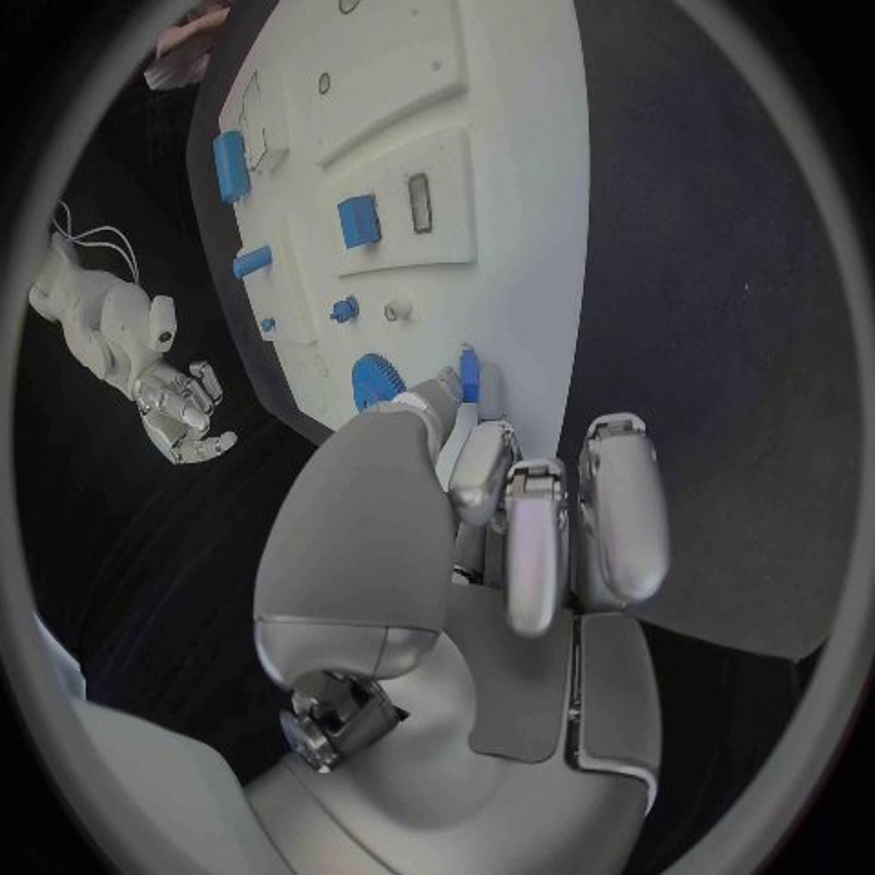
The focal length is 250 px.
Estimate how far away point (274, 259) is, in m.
0.192
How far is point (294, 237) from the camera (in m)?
0.176
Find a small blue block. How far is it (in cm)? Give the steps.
Pixel: (360, 223)
Endpoints: (354, 197), (363, 244)
Size in the image = sqrt((363 - 354)^2 + (244 - 197)^2) = 48 px
True size ≈ 2.3 cm
Distance from the camera = focal length * true size / size in the image = 250 * 2.3 / 48 = 12.0 cm
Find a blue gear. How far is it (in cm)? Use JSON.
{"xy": [374, 381], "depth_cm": 20.5}
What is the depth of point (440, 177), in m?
0.098
